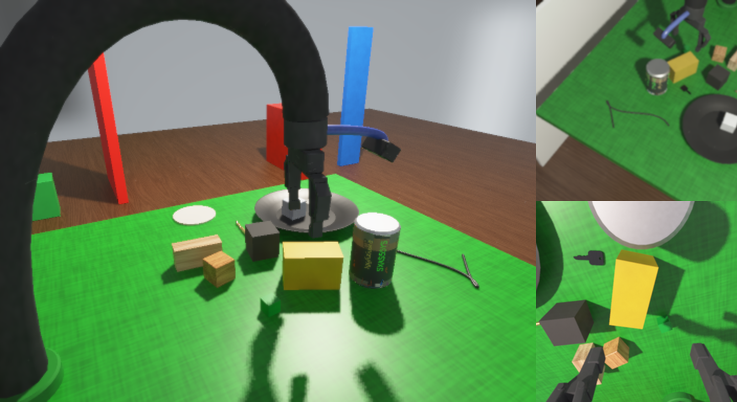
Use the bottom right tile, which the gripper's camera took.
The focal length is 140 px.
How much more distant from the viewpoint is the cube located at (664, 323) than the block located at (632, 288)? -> ~8.0 centimetres.
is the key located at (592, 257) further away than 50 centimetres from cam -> No.
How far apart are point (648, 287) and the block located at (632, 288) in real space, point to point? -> ~2.0 centimetres.
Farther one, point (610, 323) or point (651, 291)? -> Point (610, 323).
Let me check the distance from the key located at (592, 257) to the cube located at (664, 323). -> ~16.5 centimetres.
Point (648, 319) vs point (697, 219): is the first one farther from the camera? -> Yes.
